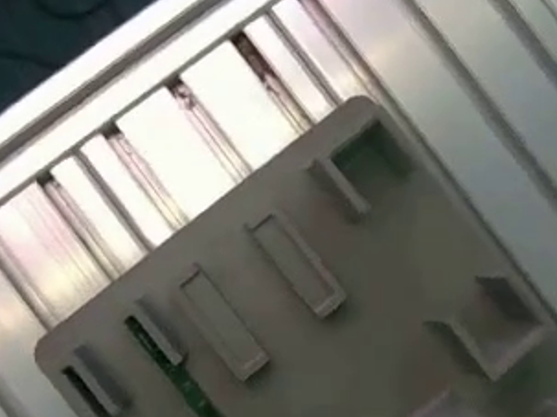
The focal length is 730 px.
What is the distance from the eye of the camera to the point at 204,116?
370 mm

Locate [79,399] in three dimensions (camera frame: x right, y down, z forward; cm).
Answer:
(-8.9, 8.6, 32.3)

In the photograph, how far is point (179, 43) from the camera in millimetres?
368

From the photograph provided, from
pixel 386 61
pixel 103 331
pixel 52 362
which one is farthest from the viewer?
pixel 386 61

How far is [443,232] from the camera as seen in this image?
0.358 m

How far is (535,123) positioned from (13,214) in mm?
265

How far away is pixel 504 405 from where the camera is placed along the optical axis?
1.157 ft

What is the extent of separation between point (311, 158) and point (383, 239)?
53 millimetres

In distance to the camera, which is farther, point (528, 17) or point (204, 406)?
point (528, 17)

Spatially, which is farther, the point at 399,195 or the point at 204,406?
the point at 399,195

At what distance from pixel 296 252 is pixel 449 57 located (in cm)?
12.9

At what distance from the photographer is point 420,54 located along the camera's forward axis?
373 millimetres

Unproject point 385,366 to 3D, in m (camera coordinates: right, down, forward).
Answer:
(0.052, 0.077, 0.351)

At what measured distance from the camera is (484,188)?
369 millimetres

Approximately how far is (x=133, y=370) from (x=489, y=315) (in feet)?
0.573

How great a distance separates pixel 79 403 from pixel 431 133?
0.700 feet

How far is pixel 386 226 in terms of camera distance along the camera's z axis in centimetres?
35.7

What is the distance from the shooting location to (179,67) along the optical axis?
14.47 inches

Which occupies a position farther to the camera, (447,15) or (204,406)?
(447,15)

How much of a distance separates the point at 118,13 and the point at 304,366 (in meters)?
0.966

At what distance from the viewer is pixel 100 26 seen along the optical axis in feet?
3.890

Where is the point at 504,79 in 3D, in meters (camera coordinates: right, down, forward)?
(0.115, -0.065, 0.374)

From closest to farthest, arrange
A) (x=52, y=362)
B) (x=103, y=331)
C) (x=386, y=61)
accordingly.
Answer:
(x=52, y=362), (x=103, y=331), (x=386, y=61)
